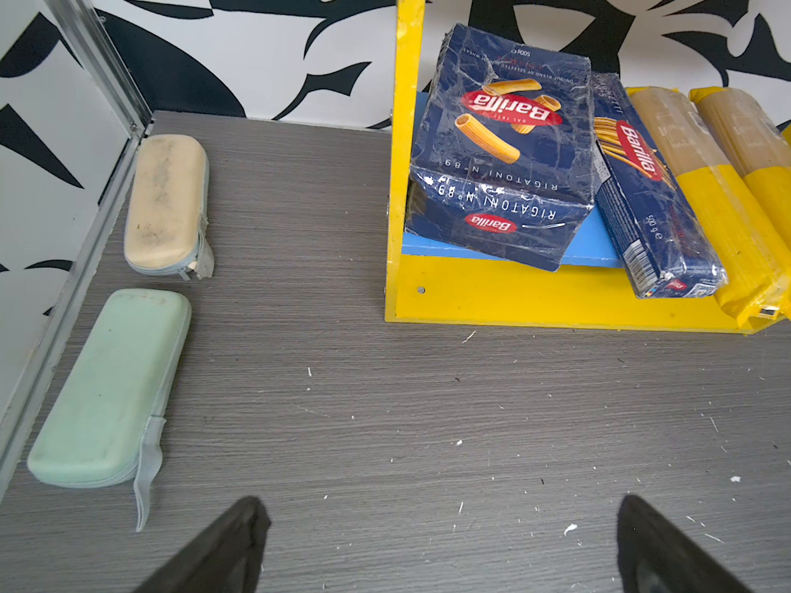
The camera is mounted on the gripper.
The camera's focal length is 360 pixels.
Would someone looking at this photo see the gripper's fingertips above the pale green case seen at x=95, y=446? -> No.
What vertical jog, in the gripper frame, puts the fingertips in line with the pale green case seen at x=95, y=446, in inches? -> It's 5.5 inches down.
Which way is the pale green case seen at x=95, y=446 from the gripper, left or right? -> Left, as far as I can tell.
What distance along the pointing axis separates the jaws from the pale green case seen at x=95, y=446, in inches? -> That'd be 6.5 inches.
